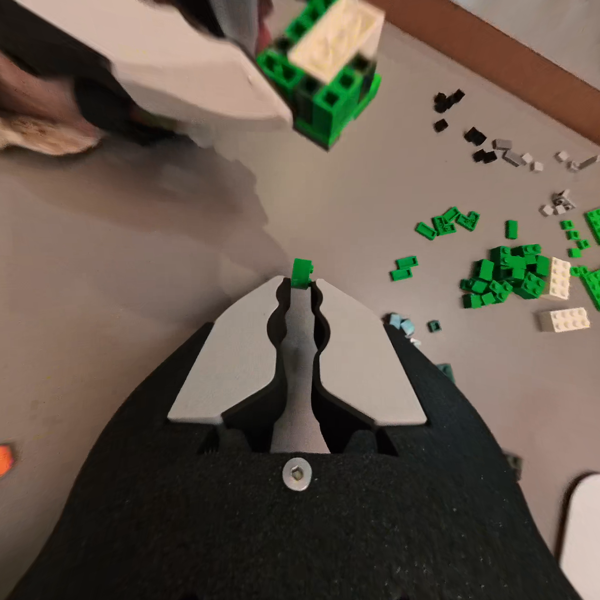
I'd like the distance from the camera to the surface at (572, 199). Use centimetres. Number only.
22.8
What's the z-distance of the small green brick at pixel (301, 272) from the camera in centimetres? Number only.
14.0
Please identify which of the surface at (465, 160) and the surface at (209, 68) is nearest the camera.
surface at (209, 68)
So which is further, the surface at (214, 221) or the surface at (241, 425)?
surface at (214, 221)
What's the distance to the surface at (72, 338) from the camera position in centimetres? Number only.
15.9
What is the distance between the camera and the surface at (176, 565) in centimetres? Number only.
3.9
